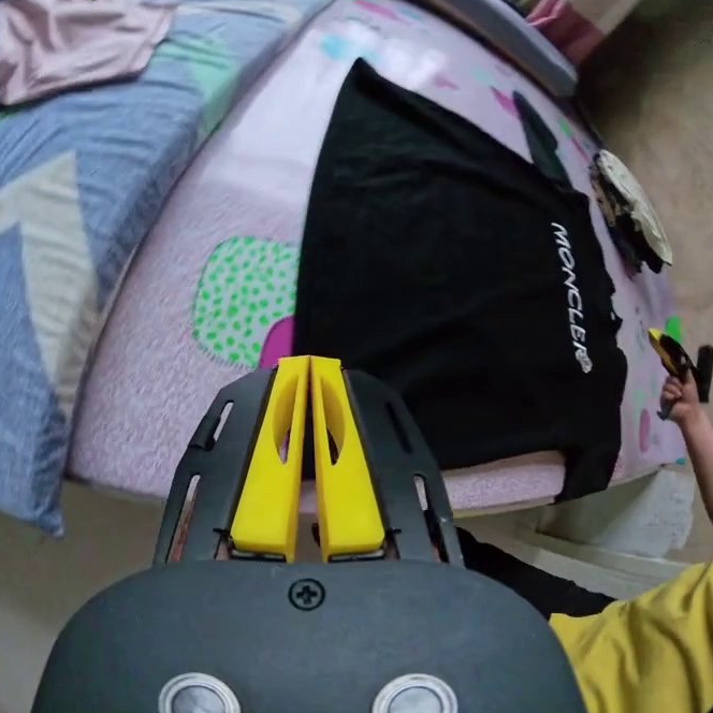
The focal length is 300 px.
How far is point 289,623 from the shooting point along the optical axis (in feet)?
0.129

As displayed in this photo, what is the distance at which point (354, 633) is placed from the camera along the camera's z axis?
3.9cm

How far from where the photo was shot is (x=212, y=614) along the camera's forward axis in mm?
38

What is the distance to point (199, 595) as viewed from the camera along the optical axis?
0.040 m

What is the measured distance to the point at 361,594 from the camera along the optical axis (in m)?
0.046

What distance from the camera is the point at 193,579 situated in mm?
42

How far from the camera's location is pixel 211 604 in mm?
39

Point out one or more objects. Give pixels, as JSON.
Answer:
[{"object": "pink patterned mat", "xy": [230, 194]}, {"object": "blue patterned duvet", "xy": [46, 249]}, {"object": "grey bolster", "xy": [466, 12]}]

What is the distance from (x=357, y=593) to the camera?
46mm
